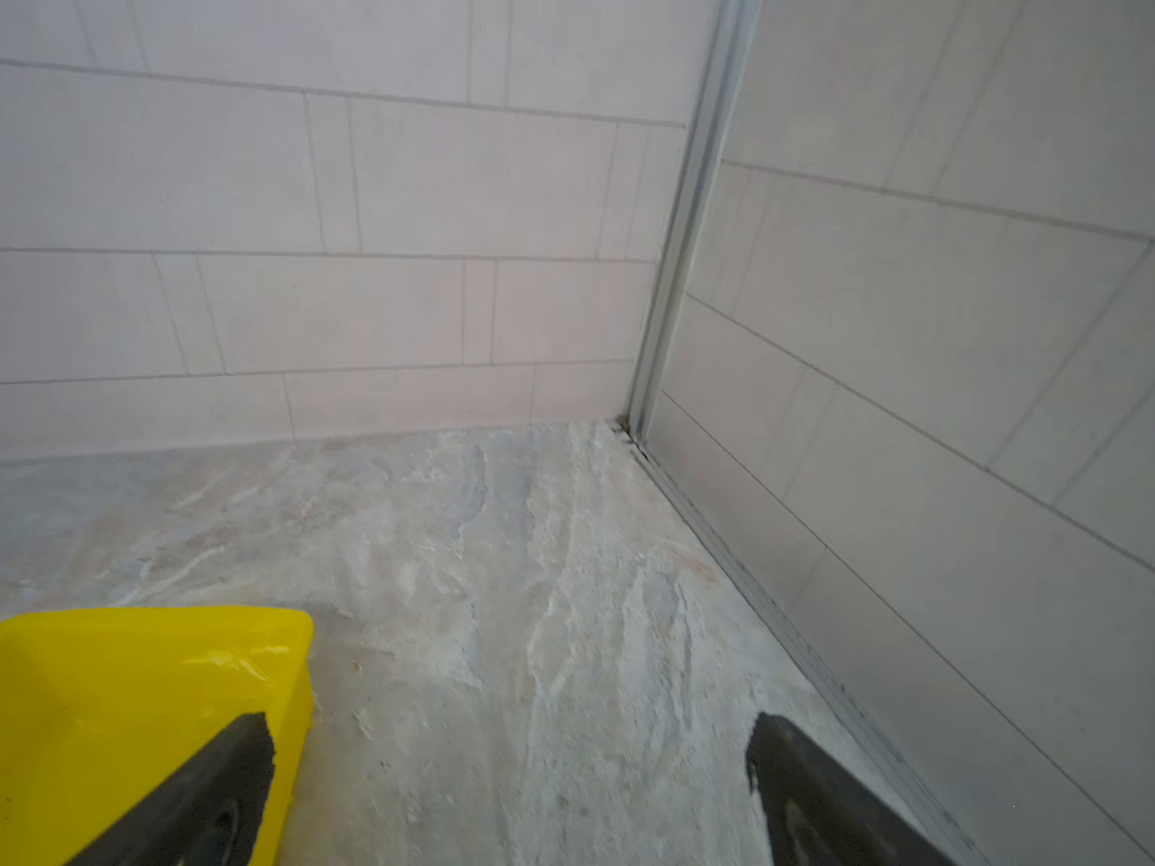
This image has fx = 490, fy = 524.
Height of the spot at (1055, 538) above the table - 15.4 centimeters
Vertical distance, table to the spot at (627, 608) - 0.0 centimeters
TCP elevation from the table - 22.6 centimeters
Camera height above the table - 31.9 centimeters
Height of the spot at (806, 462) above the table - 9.5 centimeters
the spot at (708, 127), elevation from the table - 32.4 centimeters
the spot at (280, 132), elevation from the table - 29.0 centimeters
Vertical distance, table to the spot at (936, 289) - 24.9 centimeters
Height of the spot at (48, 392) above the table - 7.0 centimeters
